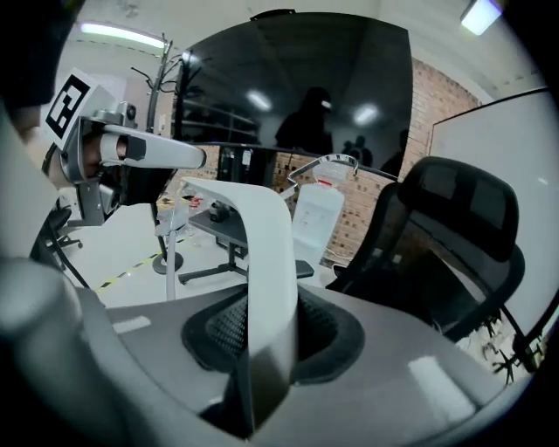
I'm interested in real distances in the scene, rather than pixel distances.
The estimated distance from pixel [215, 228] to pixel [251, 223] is 0.55 m.
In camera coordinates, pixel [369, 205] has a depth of 1.01 m.
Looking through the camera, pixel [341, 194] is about 0.79 m away.
